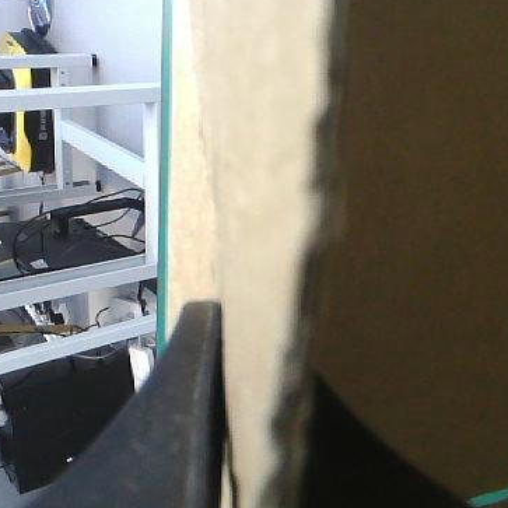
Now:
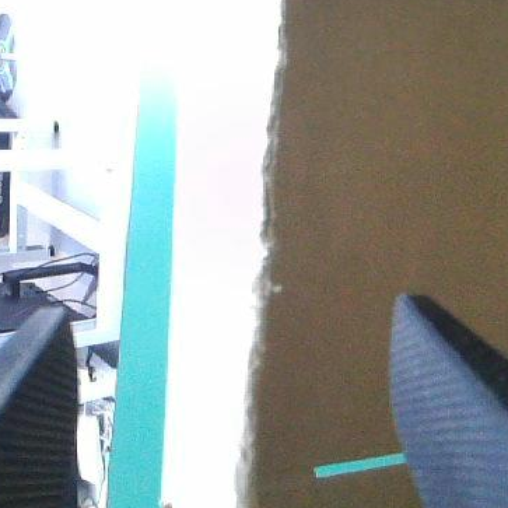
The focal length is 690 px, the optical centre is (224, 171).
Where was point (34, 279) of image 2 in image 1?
[82, 215]
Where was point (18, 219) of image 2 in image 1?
[64, 155]
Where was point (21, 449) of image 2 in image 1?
on the gripper
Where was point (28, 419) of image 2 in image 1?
on the gripper
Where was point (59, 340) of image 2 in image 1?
on the gripper
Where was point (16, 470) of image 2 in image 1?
on the gripper
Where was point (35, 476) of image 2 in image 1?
on the gripper
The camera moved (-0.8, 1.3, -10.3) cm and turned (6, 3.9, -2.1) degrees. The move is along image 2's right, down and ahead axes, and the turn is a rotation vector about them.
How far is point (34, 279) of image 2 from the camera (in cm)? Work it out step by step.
Same point in image 1: (82, 215)
Lens distortion: small
Without the rotation = (82, 215) rotated by (-6, -3.9, 2.1) degrees = (27, 283)
Parallax in x = 27 - 34 = -7 px, too small to triangulate
Depth by eye: about 344.6 cm
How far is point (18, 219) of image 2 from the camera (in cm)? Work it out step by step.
Same point in image 1: (64, 155)
Lens distortion: small
Without the rotation = (64, 155) rotated by (-6, -3.9, 2.1) degrees = (12, 221)
Parallax in x = 12 - 18 = -6 px, too small to triangulate
Depth by eye: about 420.7 cm
